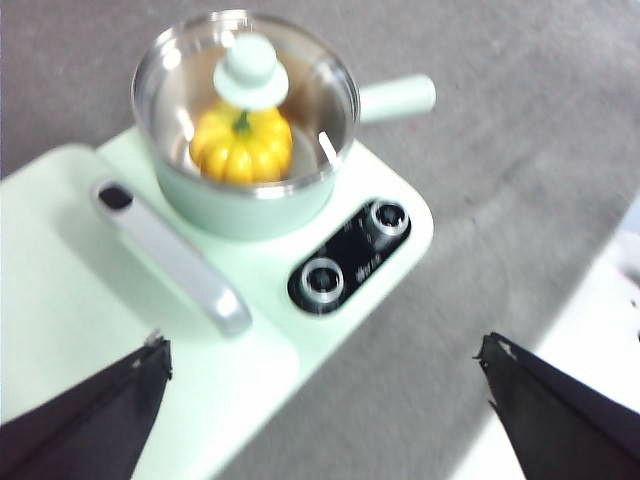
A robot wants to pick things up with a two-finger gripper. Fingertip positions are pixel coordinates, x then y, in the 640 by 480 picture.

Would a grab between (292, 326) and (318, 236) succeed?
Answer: No

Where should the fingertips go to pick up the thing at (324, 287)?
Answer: [[276, 296], [359, 272]]

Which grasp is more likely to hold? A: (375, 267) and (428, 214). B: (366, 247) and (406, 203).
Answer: B

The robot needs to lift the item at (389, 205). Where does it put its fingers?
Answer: [[357, 250], [411, 199]]

